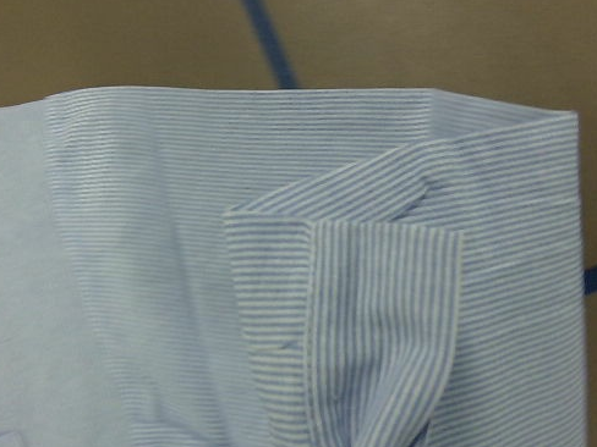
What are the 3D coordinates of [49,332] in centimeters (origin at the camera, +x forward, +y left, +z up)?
(29.8, 13.1, -5.8)

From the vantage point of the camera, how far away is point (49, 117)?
1.023 feet

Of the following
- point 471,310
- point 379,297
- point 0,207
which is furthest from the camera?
point 0,207

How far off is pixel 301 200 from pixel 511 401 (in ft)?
0.32

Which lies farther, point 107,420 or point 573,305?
point 107,420

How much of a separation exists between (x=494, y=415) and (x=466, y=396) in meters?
0.01

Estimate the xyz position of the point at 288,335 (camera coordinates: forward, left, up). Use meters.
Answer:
(0.166, 0.003, -0.033)

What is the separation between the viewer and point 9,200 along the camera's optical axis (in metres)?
0.31

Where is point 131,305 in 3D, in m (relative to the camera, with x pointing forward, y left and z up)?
(0.287, 0.085, -0.042)

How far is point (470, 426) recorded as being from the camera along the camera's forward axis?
18.1cm

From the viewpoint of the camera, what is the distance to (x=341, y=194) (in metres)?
0.20

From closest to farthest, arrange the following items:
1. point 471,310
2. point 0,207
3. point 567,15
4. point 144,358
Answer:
point 471,310 < point 567,15 < point 144,358 < point 0,207

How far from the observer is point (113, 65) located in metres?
0.30

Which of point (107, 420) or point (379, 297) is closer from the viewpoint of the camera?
point (379, 297)

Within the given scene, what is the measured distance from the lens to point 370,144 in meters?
0.27

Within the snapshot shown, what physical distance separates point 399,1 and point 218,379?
7.90 inches

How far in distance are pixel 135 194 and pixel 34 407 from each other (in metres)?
0.12

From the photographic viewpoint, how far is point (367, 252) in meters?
0.17

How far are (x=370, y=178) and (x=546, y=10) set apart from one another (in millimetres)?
127

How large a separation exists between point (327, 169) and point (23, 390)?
0.20m

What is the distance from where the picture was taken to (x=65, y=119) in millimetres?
309

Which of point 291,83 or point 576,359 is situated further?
point 291,83

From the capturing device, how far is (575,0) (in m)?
0.25
